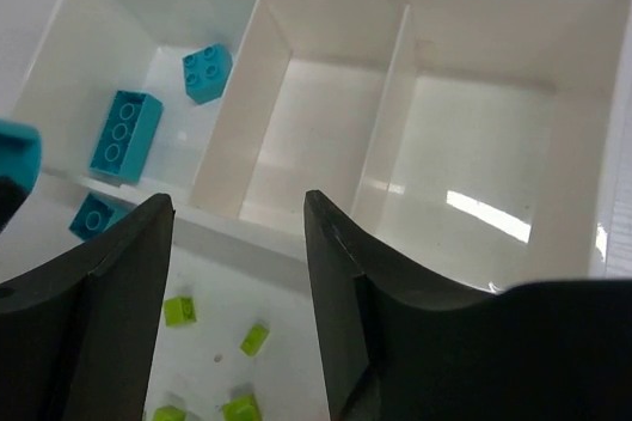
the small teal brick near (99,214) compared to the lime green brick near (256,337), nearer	The lime green brick
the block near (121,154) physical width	4 centimeters
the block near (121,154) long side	6 centimeters
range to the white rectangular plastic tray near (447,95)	27 centimeters
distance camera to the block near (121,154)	34 centimeters
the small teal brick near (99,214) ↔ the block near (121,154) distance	4 centimeters
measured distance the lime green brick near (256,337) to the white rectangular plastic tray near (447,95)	18 centimeters
